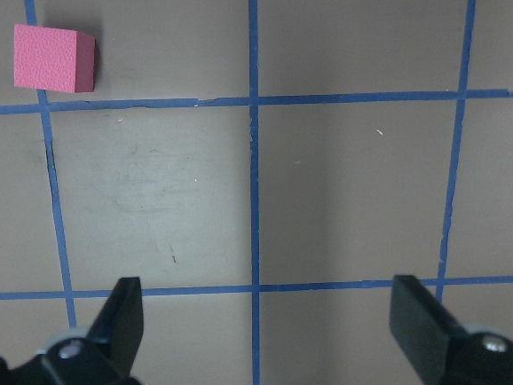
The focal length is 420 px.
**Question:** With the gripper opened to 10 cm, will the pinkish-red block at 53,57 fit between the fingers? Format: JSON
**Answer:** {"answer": true}

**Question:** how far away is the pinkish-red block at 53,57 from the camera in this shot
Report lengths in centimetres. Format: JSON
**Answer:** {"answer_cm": 40.6}

